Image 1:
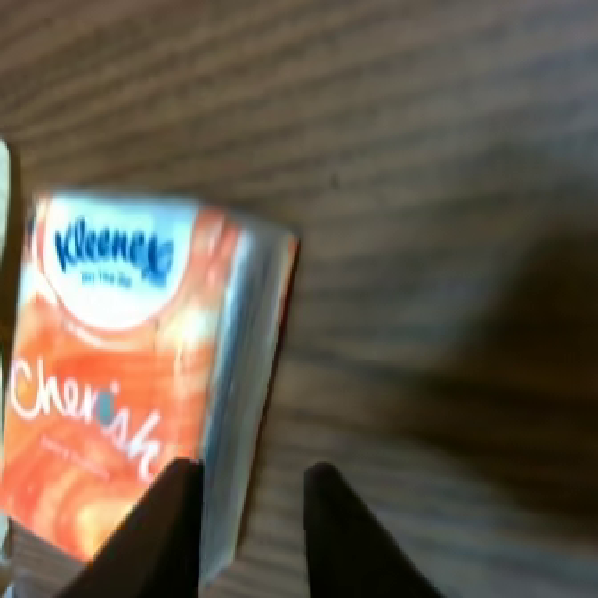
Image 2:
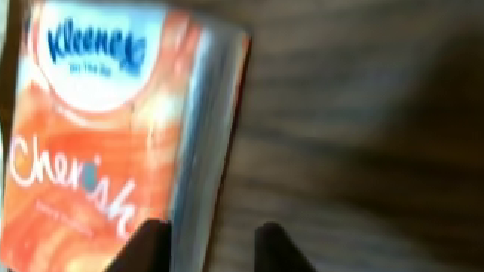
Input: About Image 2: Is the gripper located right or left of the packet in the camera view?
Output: right
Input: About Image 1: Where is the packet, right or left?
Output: left
